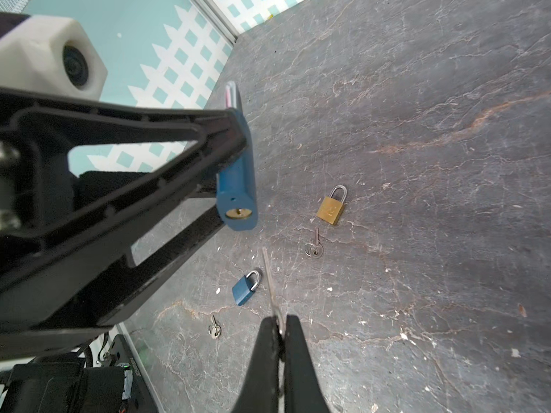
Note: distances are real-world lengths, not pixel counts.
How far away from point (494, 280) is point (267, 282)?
0.685 feet

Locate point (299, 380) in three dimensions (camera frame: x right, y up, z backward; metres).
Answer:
(0.006, -0.042, -0.065)

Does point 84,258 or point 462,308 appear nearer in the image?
point 84,258

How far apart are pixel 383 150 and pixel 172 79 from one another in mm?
619

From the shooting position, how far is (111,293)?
10.2cm

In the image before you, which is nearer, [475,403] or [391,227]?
[475,403]

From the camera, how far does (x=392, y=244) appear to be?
221 mm

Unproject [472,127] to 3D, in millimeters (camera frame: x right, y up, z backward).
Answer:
(177, 66, -210)

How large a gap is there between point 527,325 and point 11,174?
26.1 centimetres

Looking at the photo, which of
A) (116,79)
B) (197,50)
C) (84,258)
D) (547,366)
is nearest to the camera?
(84,258)

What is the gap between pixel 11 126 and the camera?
71 millimetres

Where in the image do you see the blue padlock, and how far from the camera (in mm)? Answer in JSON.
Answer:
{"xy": [237, 191], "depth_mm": 86}

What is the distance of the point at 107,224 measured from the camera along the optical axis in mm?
67

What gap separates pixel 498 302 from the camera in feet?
0.54

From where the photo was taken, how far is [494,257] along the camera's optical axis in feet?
0.57

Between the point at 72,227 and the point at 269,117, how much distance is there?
1.289 ft

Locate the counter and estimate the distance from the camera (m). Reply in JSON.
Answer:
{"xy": [467, 251], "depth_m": 0.184}

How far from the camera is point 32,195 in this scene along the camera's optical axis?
0.235 feet

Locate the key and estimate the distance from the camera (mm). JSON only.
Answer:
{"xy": [269, 278], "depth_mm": 285}

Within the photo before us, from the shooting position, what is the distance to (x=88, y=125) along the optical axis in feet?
0.27
